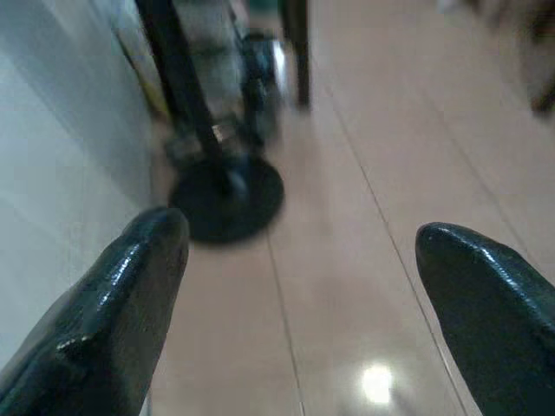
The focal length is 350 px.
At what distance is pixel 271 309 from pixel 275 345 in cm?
7.5

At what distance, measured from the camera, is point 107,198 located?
659 millimetres

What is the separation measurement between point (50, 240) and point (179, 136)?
55.3cm

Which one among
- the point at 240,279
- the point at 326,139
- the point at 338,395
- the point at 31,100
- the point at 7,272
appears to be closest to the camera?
the point at 7,272

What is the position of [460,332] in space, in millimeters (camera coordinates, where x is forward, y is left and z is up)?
(80, -41, -29)

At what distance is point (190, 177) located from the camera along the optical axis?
2.953 ft

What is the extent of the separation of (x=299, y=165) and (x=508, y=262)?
87.3cm

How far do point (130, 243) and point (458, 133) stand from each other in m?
1.032

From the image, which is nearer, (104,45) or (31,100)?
(31,100)

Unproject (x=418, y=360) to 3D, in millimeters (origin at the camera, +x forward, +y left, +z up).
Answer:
(691, -271, -302)

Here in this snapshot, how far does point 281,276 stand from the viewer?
0.804m

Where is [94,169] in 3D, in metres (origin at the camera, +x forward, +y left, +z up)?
(0.629, 0.333, 0.067)

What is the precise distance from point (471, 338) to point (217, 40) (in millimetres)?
1016

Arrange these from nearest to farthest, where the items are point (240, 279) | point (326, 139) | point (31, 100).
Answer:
point (31, 100), point (240, 279), point (326, 139)

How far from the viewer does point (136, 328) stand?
6.7cm

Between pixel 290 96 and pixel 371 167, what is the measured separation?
0.345 metres

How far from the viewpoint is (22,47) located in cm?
51.1

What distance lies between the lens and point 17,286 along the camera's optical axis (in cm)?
39.7

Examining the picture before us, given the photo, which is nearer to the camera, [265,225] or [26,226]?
[26,226]

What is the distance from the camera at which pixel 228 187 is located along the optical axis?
2.843ft

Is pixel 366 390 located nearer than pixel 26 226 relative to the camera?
No

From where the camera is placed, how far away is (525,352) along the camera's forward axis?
0.061 meters

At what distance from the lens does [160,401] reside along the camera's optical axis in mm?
683
